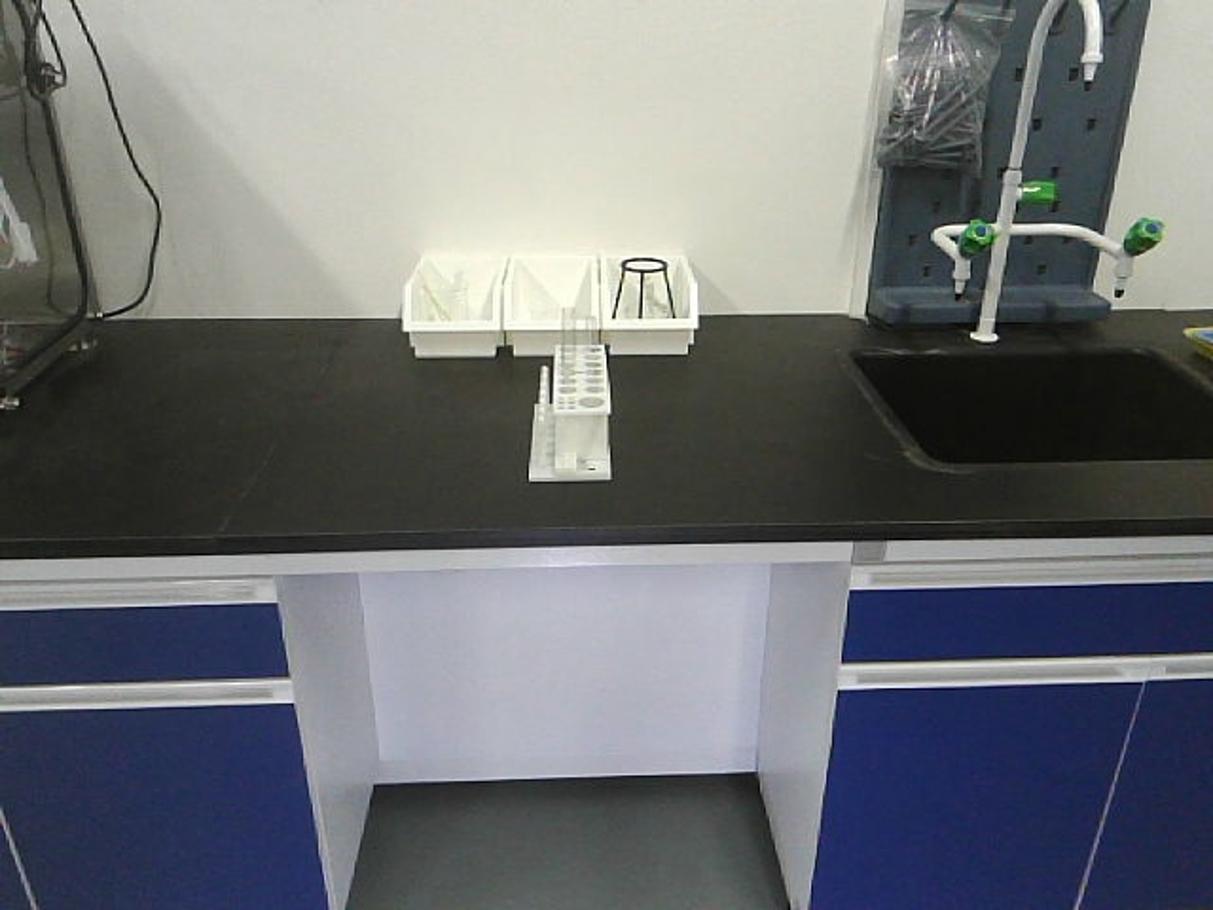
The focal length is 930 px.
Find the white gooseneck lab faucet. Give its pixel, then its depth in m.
(988, 239), 1.503 m
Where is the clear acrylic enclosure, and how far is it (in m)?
(48, 311), 1.625 m
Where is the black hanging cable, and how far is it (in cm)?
(141, 150), 156.1 cm
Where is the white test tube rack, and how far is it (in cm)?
(569, 436), 114.9 cm
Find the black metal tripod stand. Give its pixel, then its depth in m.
(662, 268), 1.641 m
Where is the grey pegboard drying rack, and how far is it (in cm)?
(1020, 232), 154.4 cm
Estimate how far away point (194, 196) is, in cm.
161.3
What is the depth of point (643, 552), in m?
1.075
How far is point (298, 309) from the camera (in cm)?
169.5
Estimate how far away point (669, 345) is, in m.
1.502
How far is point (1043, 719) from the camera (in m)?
1.203
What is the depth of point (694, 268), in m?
1.656
